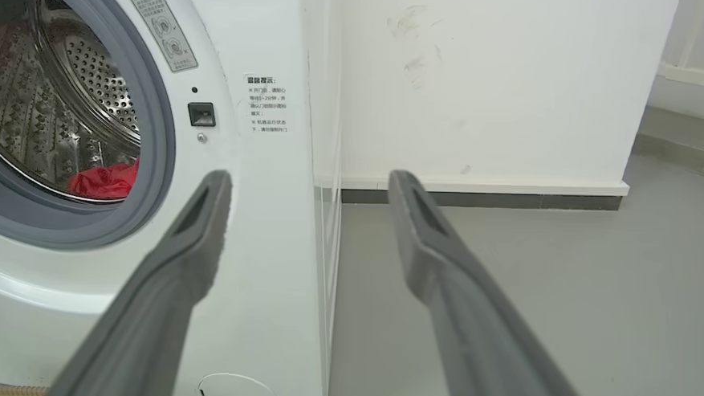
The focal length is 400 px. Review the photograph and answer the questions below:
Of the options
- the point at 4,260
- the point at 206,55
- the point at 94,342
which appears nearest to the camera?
the point at 94,342

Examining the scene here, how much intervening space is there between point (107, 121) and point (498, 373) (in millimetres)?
877

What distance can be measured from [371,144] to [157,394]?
3.063 ft

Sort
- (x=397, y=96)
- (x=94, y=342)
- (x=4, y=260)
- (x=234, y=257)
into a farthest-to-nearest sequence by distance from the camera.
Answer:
(x=397, y=96), (x=4, y=260), (x=234, y=257), (x=94, y=342)

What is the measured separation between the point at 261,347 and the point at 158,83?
317 mm

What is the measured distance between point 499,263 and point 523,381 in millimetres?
875

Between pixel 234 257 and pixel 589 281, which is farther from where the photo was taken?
pixel 589 281

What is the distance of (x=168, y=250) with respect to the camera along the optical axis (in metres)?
0.081

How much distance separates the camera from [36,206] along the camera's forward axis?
1.480 ft

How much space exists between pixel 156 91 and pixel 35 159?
1.561ft

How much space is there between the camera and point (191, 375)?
1.670 feet

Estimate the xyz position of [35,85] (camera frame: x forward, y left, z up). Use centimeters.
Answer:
(63.6, 57.4, 20.2)

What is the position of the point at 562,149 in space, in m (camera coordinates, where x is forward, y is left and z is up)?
(0.965, -0.481, 0.116)

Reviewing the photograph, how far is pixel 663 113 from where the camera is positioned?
141.0cm

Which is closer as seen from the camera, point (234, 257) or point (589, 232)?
point (234, 257)

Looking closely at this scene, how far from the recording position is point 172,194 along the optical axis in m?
0.380

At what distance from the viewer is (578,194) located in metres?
1.014

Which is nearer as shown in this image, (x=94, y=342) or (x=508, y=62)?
(x=94, y=342)

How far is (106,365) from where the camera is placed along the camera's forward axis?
59 millimetres

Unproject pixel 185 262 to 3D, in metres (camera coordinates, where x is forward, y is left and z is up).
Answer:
(0.080, 0.034, -0.013)

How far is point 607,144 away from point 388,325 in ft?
2.150

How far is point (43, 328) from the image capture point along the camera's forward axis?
479mm

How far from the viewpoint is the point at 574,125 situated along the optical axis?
36.77 inches
